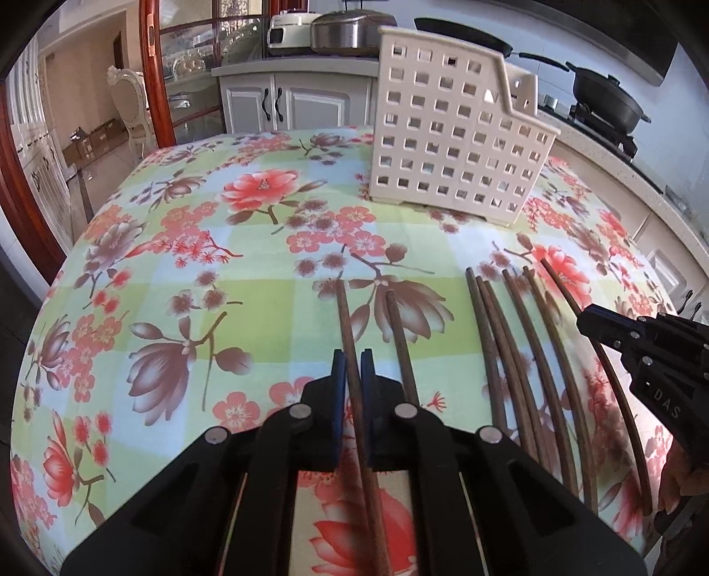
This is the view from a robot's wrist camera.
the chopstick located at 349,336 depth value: 5.9 inches
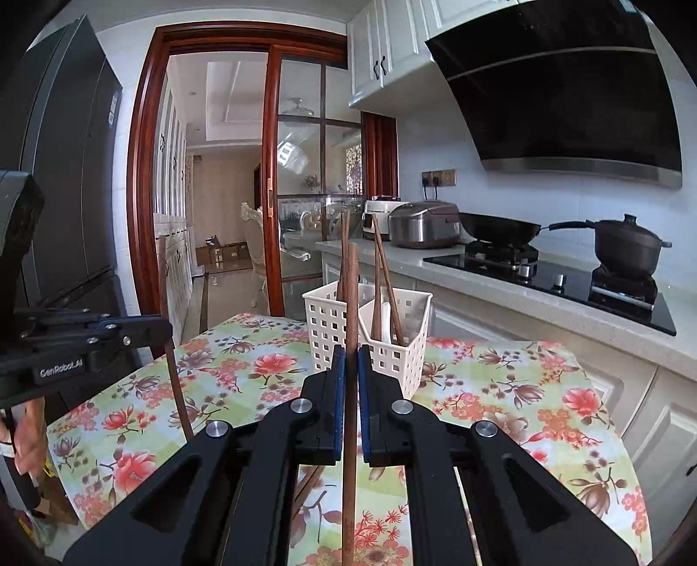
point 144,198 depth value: 41.3 inches
